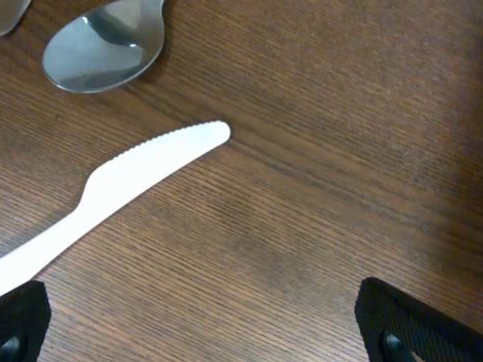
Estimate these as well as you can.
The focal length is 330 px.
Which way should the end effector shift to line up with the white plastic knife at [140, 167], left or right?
Left

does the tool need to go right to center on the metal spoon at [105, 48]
No

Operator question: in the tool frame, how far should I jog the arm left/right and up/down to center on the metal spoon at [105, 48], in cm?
Left: 4.9 centimeters / up: 6.0 centimeters

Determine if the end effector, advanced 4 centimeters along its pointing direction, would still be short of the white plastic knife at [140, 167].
Yes

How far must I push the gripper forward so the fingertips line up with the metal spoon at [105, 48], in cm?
10.3 centimeters

